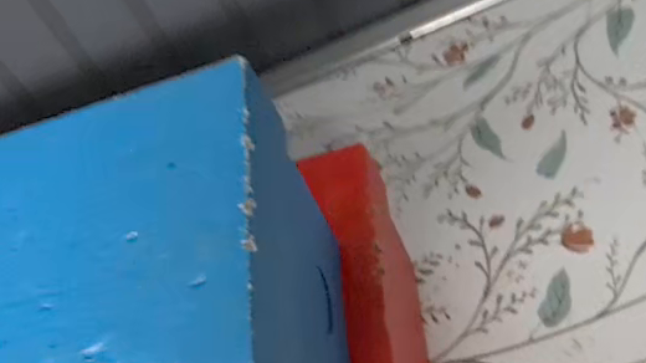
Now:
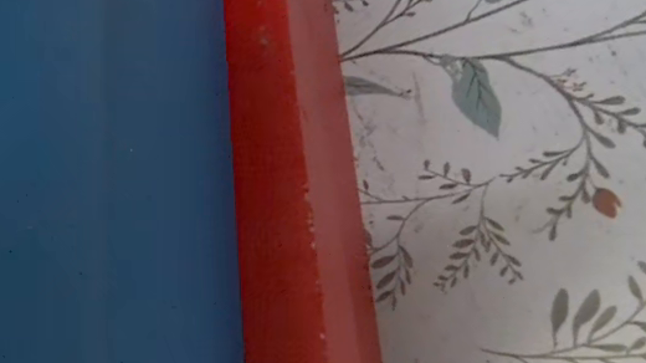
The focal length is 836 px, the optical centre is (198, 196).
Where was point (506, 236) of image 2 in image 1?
out of view
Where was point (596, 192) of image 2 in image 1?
out of view
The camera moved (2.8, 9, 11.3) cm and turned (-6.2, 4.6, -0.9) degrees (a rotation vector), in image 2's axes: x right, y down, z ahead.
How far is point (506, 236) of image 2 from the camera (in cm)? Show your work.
Same point in image 1: out of view, so can't triangulate
Depth by eye: about 29.3 cm
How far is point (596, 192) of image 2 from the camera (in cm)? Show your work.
Same point in image 1: out of view, so can't triangulate
Depth by eye: about 28.8 cm
